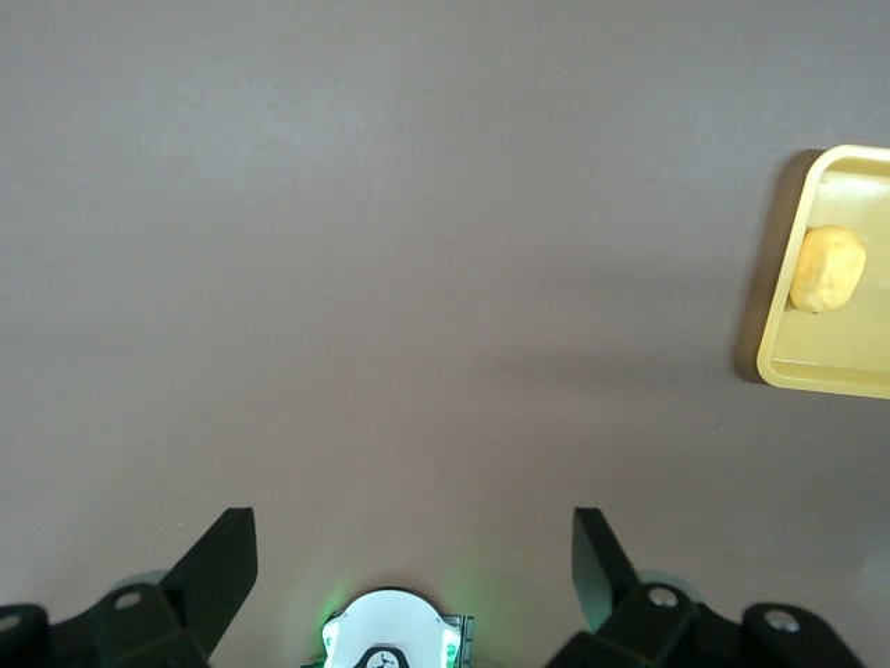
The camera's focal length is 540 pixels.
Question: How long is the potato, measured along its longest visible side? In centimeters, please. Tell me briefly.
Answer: Maybe 9.3 centimetres.

